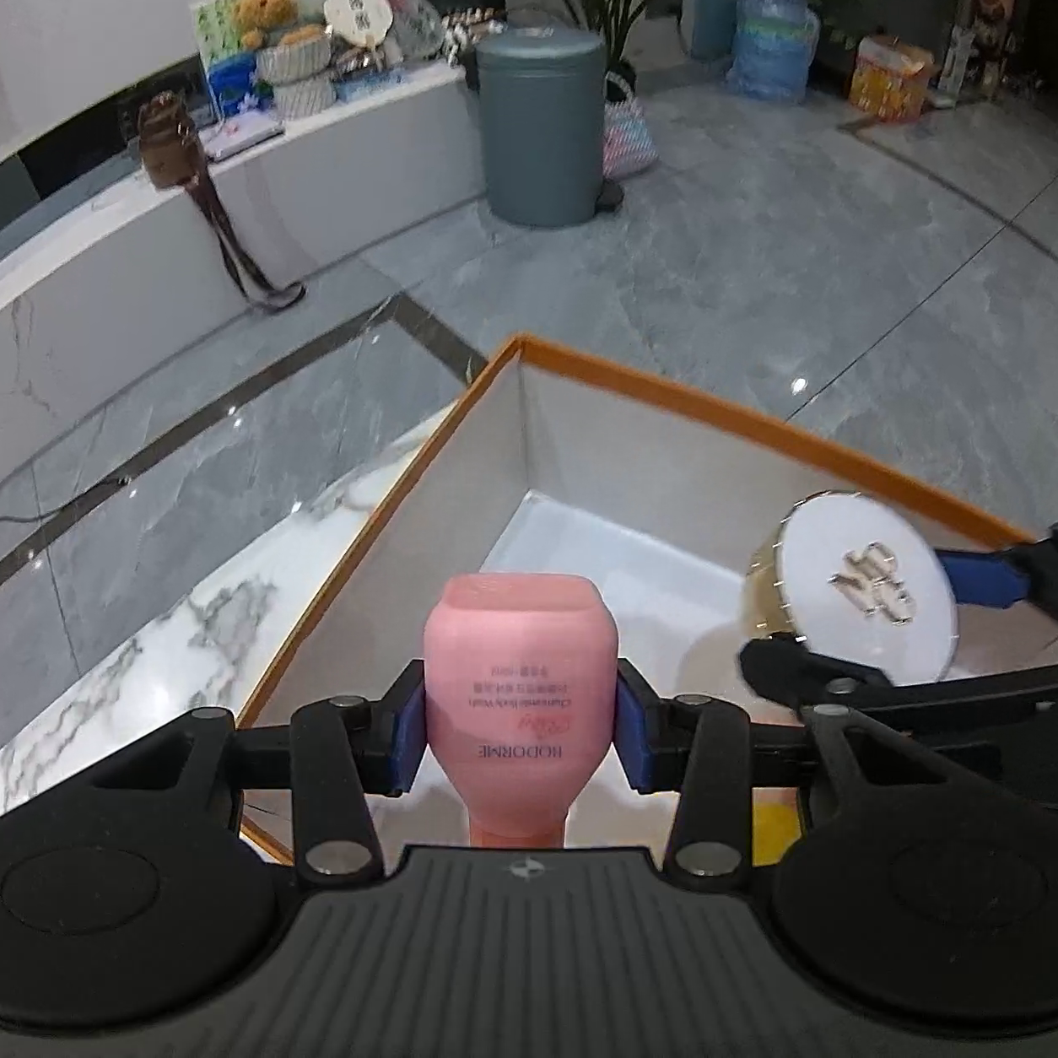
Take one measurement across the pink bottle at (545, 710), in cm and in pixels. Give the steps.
Physical size ~ 3.7 cm
Edge pixels: (426, 710), (613, 710)
Size in pixels = 613 - 426 = 187 px
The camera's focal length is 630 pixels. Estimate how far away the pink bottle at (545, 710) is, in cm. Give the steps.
Distance = focal length * physical size / size in pixels = 630 * 3.7 / 187 = 12.5 cm
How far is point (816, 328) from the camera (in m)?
1.011
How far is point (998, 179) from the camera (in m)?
1.486
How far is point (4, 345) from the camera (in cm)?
76.3
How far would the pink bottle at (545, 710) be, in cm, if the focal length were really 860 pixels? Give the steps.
Distance = focal length * physical size / size in pixels = 860 * 3.7 / 187 = 17.0 cm
